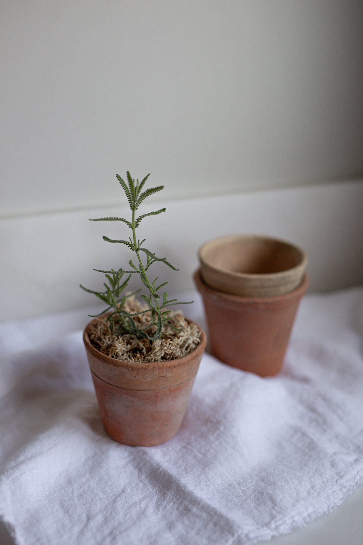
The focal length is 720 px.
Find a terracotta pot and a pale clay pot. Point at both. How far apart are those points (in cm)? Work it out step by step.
Terracotta pot: at (143, 394), depth ~ 56.1 cm
Pale clay pot: at (252, 265), depth ~ 74.8 cm
Difference in the image plane ~ 14.5 cm
Depth difference = 74.8 - 56.1 = 18.7 cm
Total distance = sqrt(difference in the image plane**2 + depth difference**2) = sqrt(14.5**2 + 18.7**2) = 23.7 cm
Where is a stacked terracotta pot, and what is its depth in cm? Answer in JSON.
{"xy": [251, 298], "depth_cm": 66.1}
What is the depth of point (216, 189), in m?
0.764
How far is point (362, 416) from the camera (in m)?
0.630
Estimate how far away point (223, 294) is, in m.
0.670
